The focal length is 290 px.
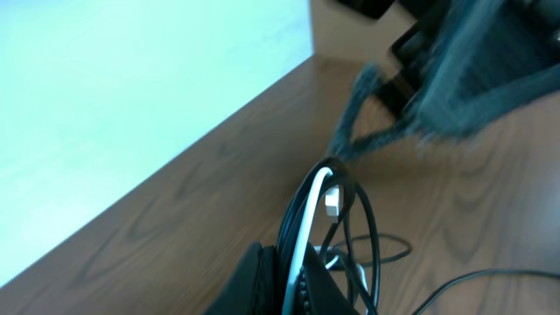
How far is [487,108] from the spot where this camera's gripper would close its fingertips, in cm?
9.9

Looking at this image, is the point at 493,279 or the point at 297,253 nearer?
the point at 297,253

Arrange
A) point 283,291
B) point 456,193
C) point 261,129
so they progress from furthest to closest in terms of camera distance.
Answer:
point 261,129 > point 456,193 > point 283,291

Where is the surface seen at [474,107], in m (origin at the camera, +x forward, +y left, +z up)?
(0.110, -0.076, 0.020)

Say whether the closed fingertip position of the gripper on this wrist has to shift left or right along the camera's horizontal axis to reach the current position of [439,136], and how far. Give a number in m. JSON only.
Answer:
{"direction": "right", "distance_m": 0.062}

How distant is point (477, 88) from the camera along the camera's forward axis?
114 mm

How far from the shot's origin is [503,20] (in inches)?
4.39

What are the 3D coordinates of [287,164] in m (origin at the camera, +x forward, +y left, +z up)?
(0.579, -0.011, -0.012)

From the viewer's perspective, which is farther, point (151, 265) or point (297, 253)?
point (151, 265)

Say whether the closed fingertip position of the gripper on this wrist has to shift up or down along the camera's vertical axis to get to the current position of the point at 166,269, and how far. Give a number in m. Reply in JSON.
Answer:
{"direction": "down", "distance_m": 0.133}

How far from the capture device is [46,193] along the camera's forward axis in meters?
0.448

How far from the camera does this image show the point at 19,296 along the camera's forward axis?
0.418 m

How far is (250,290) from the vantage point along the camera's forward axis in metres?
0.065

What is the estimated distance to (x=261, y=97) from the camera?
0.809 metres

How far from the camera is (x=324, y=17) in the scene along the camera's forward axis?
89.9 centimetres

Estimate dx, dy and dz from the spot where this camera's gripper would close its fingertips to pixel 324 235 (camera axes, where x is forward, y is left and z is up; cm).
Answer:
(34.6, -6.7, -8.7)

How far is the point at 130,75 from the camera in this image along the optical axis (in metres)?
0.507

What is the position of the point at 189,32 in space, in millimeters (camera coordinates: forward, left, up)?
(580, 189, 257)

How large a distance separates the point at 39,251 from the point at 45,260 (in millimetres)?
17

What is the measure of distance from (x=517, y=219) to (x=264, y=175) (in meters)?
0.416

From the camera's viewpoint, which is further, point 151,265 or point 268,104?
point 268,104

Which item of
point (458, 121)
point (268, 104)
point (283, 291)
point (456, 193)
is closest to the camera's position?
point (283, 291)

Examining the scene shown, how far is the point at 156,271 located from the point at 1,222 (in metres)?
0.234

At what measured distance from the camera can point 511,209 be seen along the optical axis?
1.432 ft

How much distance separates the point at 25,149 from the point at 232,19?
18.72 inches

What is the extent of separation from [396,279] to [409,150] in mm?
281

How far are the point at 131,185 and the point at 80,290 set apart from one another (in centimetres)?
20.8
